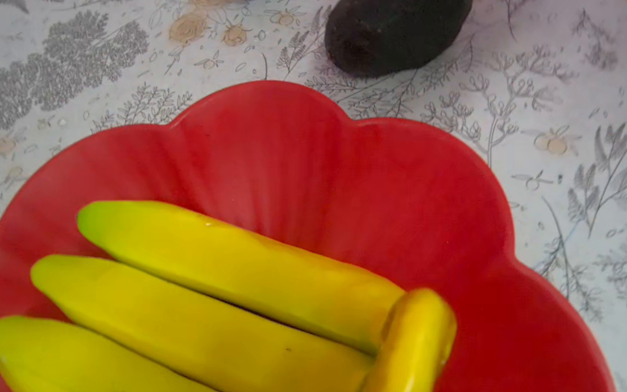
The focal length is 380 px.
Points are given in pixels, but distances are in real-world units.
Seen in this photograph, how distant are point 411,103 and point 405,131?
0.088m

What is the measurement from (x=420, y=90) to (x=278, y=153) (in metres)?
0.107

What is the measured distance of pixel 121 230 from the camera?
17.1 centimetres

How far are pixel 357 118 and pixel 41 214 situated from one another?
0.164 metres

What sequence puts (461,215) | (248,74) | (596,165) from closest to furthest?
(461,215) < (596,165) < (248,74)

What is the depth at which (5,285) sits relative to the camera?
7.05 inches

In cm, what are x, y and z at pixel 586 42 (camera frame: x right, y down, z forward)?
(17.1, -8.9, 22.8)

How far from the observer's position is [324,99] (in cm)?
16.7

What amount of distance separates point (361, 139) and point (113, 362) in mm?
124

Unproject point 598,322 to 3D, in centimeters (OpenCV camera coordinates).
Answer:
(12.8, 5.3, 15.2)

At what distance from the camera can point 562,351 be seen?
0.344ft

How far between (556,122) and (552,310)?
135 mm

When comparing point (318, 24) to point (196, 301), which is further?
point (318, 24)

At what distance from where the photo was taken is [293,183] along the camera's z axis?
0.181 m

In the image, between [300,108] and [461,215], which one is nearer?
[461,215]

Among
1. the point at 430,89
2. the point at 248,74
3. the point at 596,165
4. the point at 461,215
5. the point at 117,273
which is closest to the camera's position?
the point at 461,215

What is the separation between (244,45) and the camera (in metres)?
0.283

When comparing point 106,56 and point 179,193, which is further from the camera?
point 106,56

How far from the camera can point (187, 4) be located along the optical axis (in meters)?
0.316

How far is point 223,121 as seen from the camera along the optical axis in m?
0.185

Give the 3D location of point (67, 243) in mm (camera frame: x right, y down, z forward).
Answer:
(-109, 22, 187)

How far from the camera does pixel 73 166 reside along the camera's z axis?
193 mm

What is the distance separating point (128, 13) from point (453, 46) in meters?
0.243
